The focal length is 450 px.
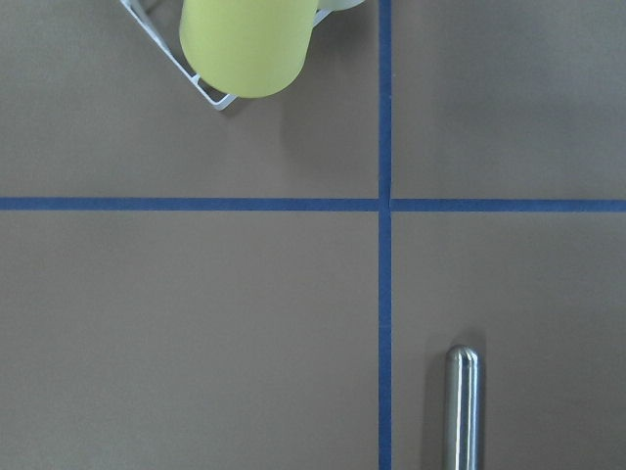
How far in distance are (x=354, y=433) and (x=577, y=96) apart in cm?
31.5

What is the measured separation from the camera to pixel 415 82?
13.95 inches

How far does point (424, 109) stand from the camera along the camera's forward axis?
1.162ft

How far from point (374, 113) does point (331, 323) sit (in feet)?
0.54

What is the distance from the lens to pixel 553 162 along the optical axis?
0.36m

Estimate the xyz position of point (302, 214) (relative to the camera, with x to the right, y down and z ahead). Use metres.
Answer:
(-0.008, -0.018, 0.350)

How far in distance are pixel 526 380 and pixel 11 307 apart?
15.67 inches

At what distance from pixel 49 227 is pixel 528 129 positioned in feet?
1.24

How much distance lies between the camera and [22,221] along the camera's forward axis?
13.55 inches

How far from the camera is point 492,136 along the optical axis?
355mm

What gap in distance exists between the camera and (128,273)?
1.133ft

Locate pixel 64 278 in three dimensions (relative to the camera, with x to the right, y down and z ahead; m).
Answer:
(-0.189, 0.031, 0.344)

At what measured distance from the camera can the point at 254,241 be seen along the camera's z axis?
0.35 m

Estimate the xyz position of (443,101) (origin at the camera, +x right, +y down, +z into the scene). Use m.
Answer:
(0.101, -0.106, 0.355)

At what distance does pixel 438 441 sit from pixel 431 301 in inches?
4.22

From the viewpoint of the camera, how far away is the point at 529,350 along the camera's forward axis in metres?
0.35

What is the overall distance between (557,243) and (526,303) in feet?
0.17

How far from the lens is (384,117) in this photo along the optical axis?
353 mm
